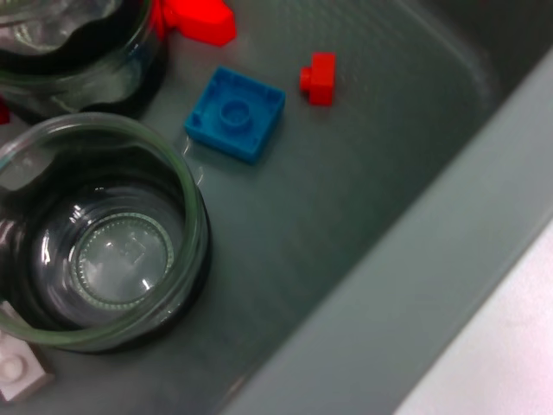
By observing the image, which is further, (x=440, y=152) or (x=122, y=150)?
(x=440, y=152)

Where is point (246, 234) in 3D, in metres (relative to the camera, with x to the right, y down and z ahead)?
(-0.010, 0.010, 0.213)

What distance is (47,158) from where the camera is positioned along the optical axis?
7.11 inches

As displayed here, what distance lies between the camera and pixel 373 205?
0.215 meters

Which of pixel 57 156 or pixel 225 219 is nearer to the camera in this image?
pixel 57 156

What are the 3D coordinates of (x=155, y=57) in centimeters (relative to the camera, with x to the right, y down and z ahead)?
(-4.5, -6.0, 20.8)

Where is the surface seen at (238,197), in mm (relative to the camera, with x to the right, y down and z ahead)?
(-13, -6, 218)

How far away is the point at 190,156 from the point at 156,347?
79 mm

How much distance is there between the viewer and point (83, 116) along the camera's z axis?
0.572ft

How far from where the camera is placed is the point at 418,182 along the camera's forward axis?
0.218m

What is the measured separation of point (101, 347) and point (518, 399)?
146mm

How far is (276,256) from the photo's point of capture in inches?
8.25

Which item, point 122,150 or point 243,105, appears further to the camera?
point 243,105

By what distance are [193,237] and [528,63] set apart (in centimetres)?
14.9

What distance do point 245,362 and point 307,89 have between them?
116mm

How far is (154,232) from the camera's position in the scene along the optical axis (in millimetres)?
211

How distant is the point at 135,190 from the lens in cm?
20.4

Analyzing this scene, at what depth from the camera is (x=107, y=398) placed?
0.194 meters

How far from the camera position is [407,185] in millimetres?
218

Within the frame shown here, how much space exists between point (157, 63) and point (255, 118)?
44 mm

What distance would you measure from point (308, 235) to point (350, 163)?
36 mm
